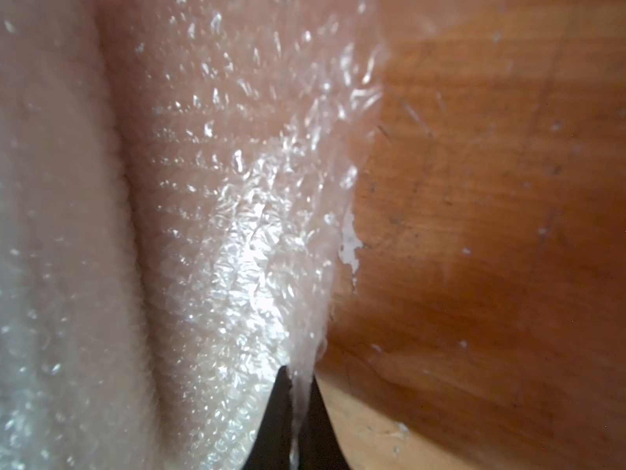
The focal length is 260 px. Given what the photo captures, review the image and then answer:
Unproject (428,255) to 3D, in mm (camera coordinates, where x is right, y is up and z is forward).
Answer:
(33, -5, 78)

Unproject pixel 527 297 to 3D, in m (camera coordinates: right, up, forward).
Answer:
(0.054, -0.015, 0.071)

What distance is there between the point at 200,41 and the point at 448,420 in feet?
0.447

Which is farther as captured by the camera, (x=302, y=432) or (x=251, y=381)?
(x=251, y=381)

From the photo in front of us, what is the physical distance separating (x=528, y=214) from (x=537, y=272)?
0.045 ft

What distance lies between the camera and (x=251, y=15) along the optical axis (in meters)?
0.073

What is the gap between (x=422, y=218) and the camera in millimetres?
76

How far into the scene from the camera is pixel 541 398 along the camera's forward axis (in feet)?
0.245

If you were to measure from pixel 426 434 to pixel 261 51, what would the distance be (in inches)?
4.87

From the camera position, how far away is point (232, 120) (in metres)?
0.085

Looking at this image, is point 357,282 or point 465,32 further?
point 357,282

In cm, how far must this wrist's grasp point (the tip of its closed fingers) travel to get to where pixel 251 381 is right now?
3.3

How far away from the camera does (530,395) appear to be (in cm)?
7.6

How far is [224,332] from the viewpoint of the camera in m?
0.117

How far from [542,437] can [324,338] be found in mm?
64

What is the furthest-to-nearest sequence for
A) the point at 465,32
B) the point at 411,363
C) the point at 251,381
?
the point at 251,381
the point at 411,363
the point at 465,32

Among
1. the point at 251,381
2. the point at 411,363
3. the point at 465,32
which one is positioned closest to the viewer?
the point at 465,32

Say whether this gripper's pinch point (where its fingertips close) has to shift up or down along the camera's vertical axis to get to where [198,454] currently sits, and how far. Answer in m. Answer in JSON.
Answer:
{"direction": "down", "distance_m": 0.065}

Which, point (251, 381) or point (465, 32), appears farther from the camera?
point (251, 381)

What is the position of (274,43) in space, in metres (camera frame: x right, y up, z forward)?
(-0.011, 0.051, 0.074)

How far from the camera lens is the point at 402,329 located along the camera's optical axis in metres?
0.085

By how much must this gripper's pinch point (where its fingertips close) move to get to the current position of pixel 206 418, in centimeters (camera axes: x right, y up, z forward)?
(-5.0, -4.1, 4.0)

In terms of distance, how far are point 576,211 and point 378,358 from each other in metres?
0.064

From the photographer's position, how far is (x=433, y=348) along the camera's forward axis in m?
0.083

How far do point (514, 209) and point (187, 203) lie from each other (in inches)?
4.12

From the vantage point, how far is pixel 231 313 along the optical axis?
0.113 meters

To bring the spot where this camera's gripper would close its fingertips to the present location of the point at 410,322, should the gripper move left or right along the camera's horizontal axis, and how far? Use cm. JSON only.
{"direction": "right", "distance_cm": 3.6}
